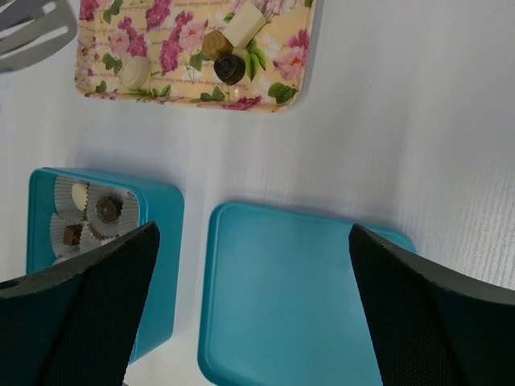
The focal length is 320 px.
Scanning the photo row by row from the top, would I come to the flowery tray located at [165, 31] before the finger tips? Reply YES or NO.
YES
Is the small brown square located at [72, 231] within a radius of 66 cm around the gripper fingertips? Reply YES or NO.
YES
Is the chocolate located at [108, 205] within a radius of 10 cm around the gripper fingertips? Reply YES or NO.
NO
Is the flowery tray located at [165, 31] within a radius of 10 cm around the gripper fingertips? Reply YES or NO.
NO
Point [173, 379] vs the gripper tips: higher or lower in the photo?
lower
